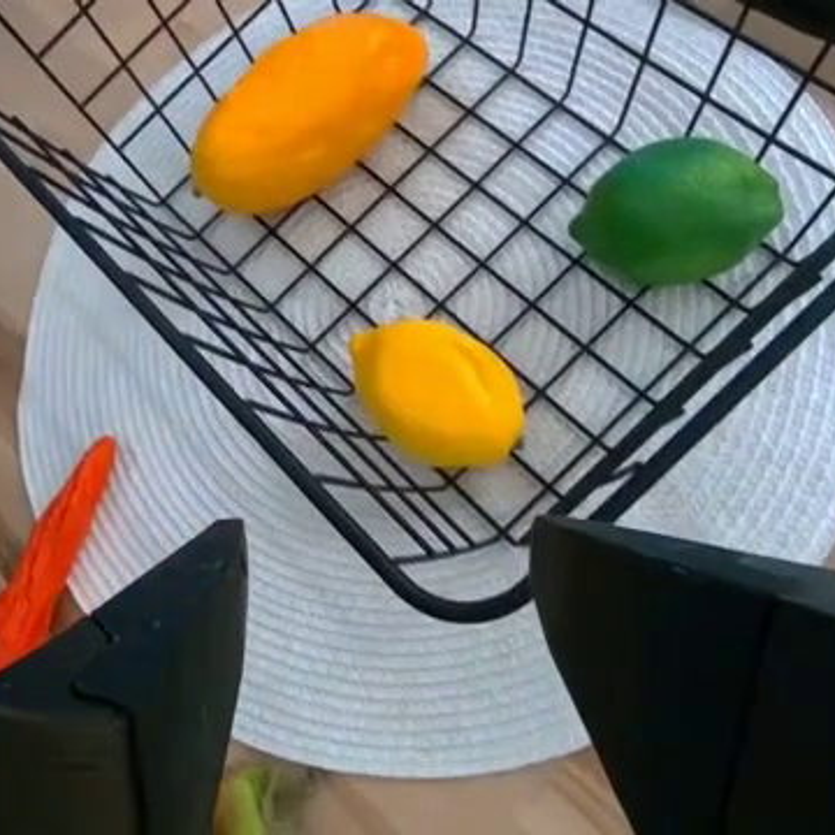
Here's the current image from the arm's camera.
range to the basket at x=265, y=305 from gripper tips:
24.8 cm.
